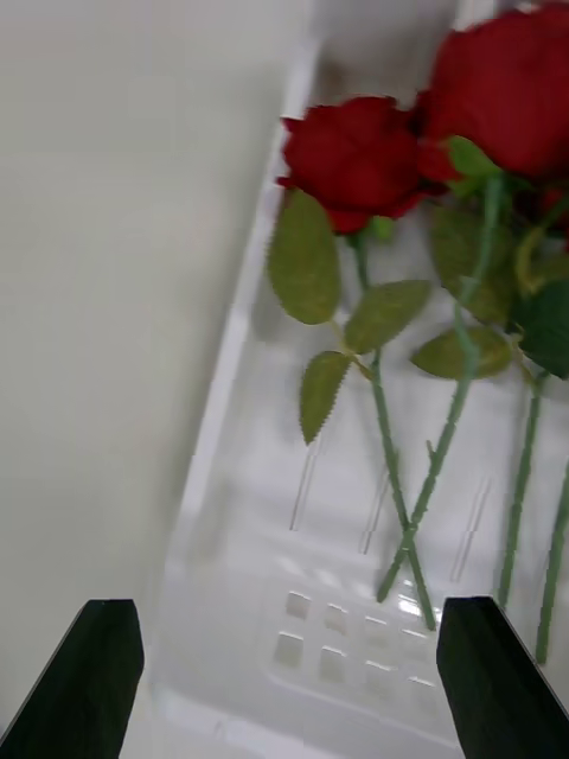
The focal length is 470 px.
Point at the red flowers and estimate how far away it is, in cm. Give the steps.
Location: (368, 160)
Opposite edges: (286, 175), (416, 156)
Apparent size = √((416 − 286)² + (175 − 156)²) = 131 px
Physical size ≈ 6.4 cm
Depth = focal length × physical size ÷ apparent size = 470 × 6.4 ÷ 131 = 23.0 cm
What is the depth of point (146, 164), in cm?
31.4
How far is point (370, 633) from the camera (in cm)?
28.3
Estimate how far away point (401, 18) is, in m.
0.231
